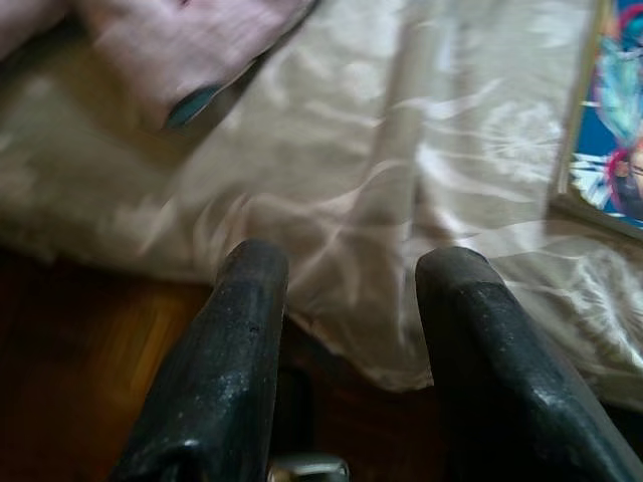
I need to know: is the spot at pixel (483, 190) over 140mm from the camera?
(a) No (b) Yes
b
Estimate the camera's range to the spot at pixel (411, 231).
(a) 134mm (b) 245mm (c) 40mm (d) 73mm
b
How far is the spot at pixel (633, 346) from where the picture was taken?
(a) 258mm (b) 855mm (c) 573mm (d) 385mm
a
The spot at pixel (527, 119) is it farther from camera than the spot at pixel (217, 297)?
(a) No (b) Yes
b
